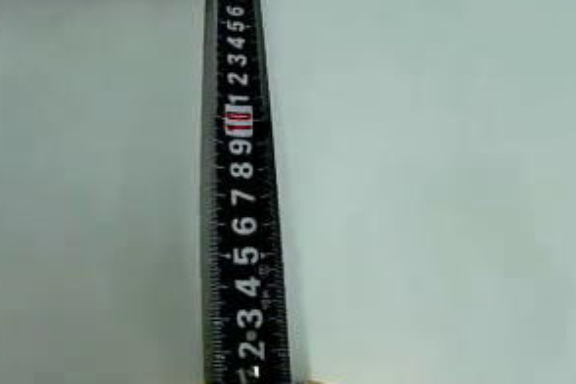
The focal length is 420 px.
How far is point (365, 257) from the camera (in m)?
0.14
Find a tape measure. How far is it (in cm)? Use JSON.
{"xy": [245, 310], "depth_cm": 11.5}
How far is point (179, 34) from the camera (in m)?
0.18
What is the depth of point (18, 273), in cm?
14.0
